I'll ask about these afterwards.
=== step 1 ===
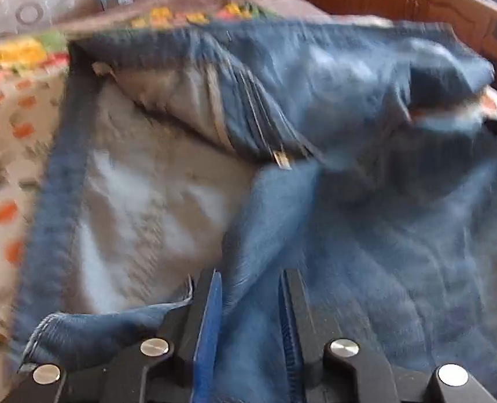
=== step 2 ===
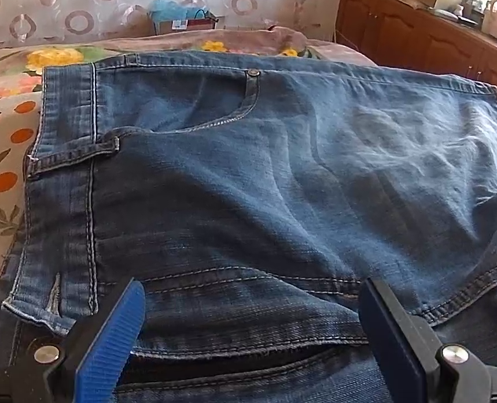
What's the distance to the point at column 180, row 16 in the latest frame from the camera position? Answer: Roughly 1635 mm.
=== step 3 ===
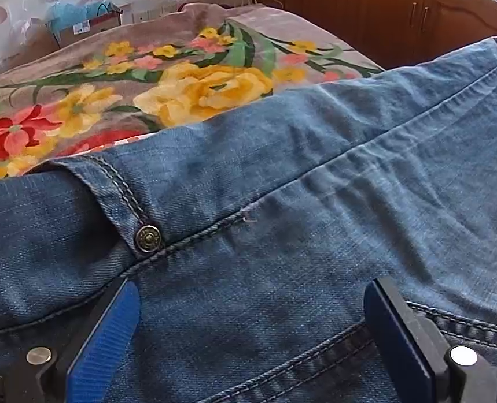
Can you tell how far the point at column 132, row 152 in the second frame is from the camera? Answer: Roughly 183 mm from the viewpoint.
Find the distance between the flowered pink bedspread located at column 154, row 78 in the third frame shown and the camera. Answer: It's roughly 789 mm from the lens.
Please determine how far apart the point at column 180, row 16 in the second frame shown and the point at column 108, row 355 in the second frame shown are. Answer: Around 1864 mm.
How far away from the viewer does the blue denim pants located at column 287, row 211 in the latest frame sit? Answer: It's 140 mm away.
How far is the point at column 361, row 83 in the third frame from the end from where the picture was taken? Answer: 299 mm or so.
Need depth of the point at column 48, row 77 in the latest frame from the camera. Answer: Approximately 809 mm.
